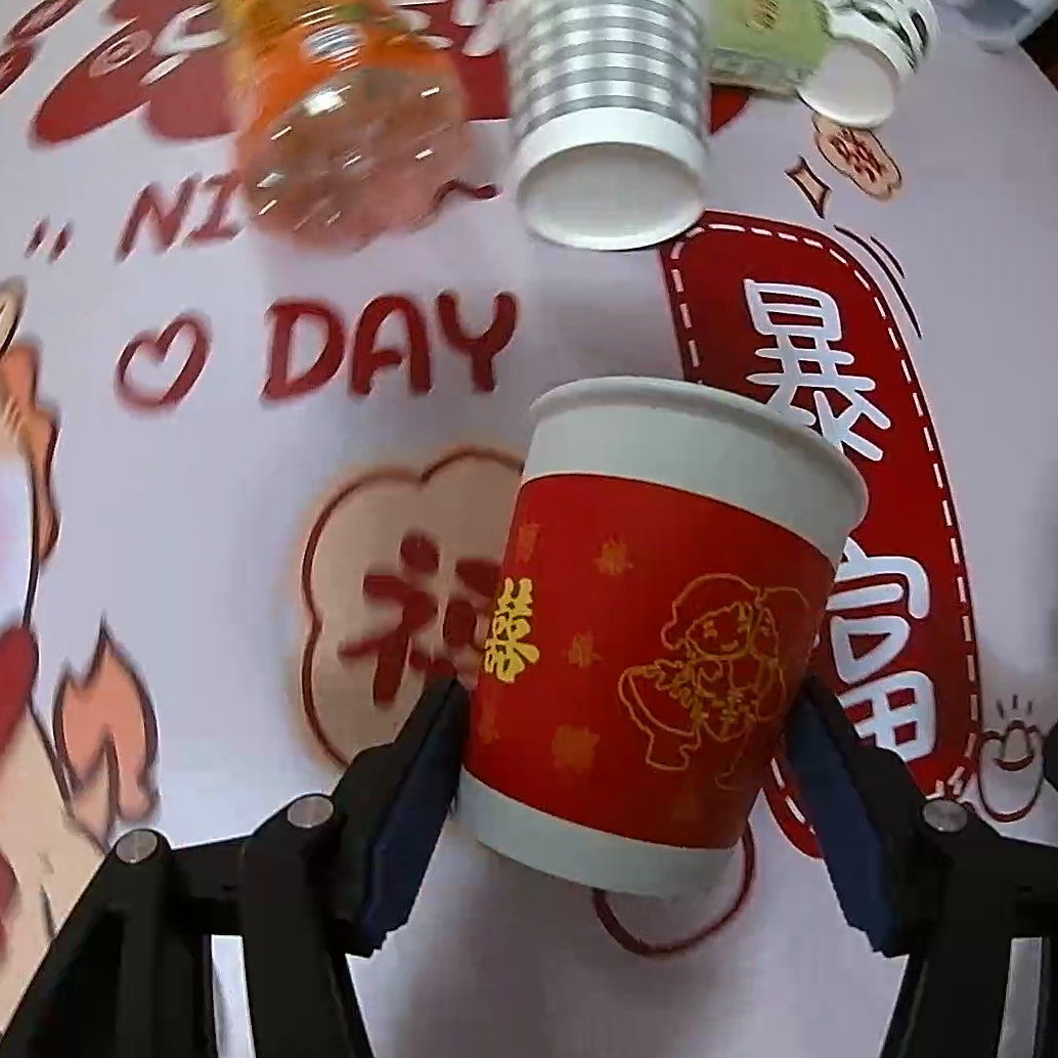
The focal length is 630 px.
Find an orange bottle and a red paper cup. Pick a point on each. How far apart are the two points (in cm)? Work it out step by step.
Orange bottle: at (353, 113), depth ≈ 11.2 cm
Red paper cup: at (682, 524), depth ≈ 9.0 cm
Difference across the image ≈ 11.8 cm
Depth difference = 11.2 - 9.0 = 2.2 cm
Total distance = √(difference across the image² + depth difference²) = √(11.8² + 2.2²) = 12.0 cm
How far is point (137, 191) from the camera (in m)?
0.140
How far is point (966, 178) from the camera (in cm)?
27.1
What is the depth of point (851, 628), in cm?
17.4
